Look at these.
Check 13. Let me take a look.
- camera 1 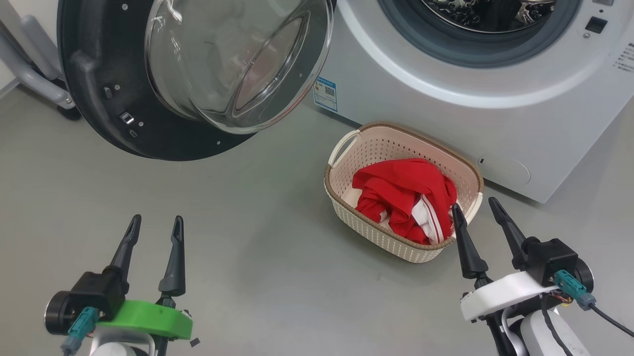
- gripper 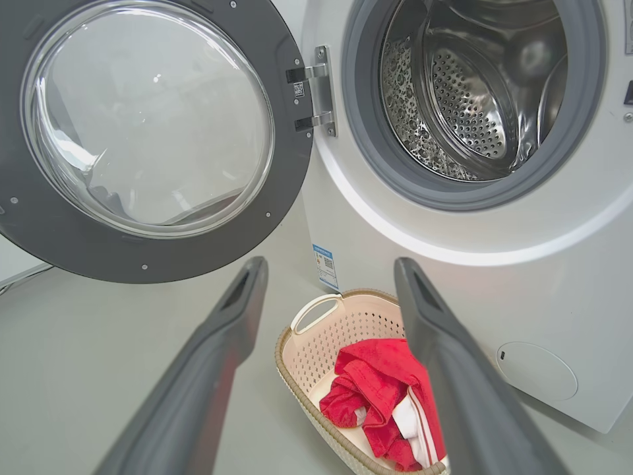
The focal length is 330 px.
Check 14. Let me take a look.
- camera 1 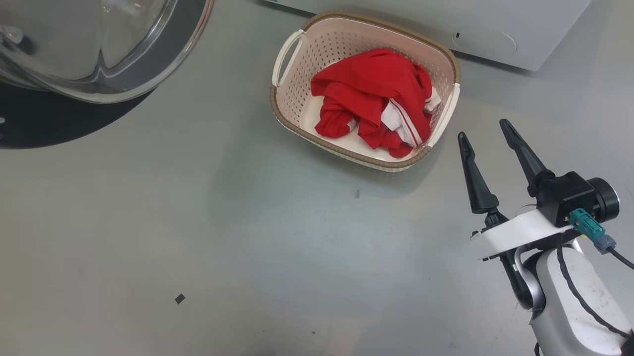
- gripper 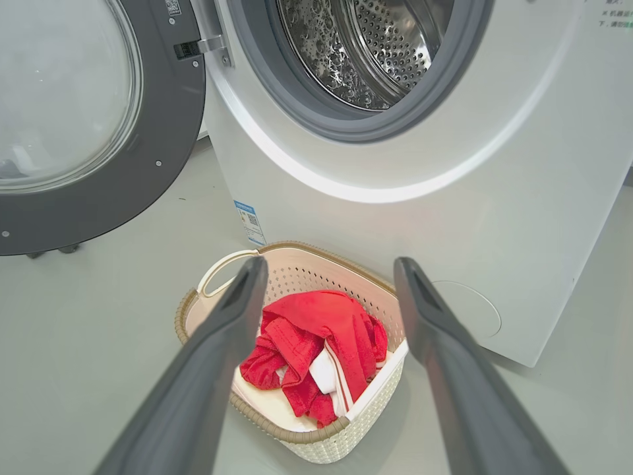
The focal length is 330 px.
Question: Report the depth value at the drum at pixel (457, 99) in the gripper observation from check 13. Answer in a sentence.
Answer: The distance from the camera to the drum at pixel (457, 99) in the gripper observation from check 13 is 69.9 centimeters.

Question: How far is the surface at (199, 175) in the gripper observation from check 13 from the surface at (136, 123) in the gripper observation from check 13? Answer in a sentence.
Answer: The straight-line distance between the surface at (199, 175) in the gripper observation from check 13 and the surface at (136, 123) in the gripper observation from check 13 is 9.3 centimeters.

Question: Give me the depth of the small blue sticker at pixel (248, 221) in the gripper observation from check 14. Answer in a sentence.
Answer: Relative to the camera, the small blue sticker at pixel (248, 221) in the gripper observation from check 14 sits at a depth of 70.2 centimeters.

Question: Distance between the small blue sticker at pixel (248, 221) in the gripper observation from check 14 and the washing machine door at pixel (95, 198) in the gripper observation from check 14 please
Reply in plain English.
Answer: Straight-line distance, the small blue sticker at pixel (248, 221) in the gripper observation from check 14 to the washing machine door at pixel (95, 198) in the gripper observation from check 14: 31.4 centimeters.

